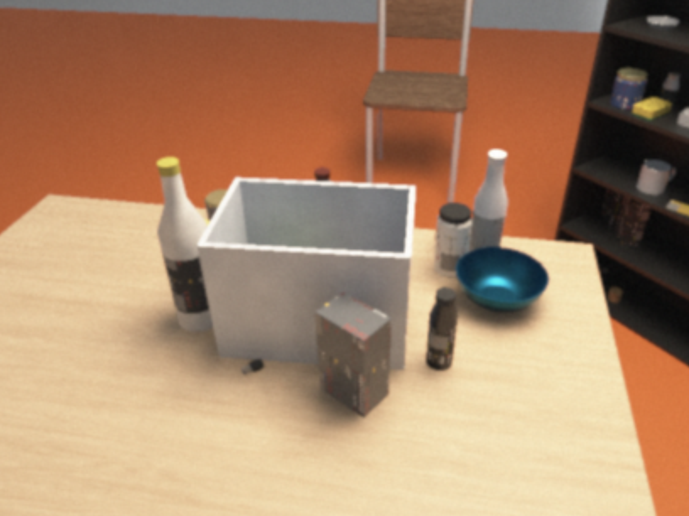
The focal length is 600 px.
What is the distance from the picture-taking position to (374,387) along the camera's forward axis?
850mm

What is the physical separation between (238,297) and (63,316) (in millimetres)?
382

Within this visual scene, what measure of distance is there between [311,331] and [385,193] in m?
0.26

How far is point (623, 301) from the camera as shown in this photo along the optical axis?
2112 millimetres

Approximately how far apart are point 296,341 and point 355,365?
14.8cm

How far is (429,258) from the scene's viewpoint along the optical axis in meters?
1.18

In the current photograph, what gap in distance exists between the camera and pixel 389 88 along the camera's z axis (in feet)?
8.64

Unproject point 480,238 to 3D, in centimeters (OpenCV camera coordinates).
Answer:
(25.6, -3.6, 111.1)

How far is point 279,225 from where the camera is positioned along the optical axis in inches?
41.01

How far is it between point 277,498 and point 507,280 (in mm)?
579

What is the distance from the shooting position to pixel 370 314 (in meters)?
0.82

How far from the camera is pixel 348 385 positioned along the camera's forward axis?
2.795 ft

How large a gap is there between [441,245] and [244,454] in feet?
1.67

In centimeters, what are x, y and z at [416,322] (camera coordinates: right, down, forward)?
(12.5, 11.3, 102.9)

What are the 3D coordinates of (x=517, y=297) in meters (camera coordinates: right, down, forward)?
(0.314, 0.072, 1.070)

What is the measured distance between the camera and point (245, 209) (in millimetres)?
1032

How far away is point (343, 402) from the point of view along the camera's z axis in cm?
88.4
